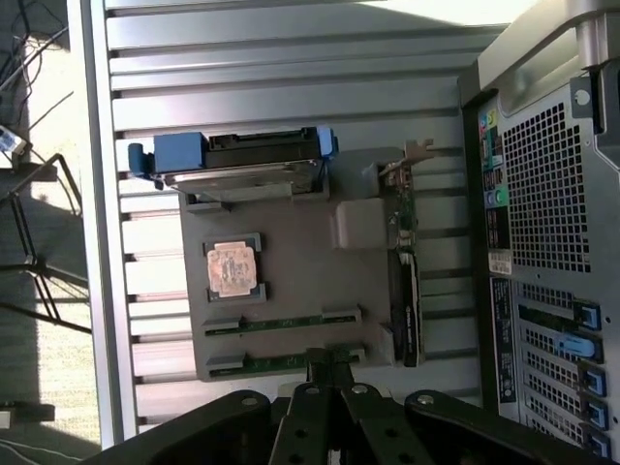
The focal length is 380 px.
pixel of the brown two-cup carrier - not in view
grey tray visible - true
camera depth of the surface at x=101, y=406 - 14.4 inches
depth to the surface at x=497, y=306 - 14.1 inches
